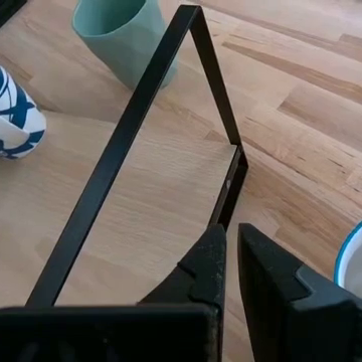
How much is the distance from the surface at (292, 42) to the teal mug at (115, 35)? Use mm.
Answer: My estimate is 191 mm.
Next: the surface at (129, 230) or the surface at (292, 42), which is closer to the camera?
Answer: The surface at (129, 230), by the look of it.
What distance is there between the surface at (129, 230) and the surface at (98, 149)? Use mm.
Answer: It comes to 96 mm.
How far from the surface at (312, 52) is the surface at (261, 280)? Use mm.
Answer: I get 335 mm.
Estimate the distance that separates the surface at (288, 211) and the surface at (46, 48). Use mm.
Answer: They're about 439 mm apart.
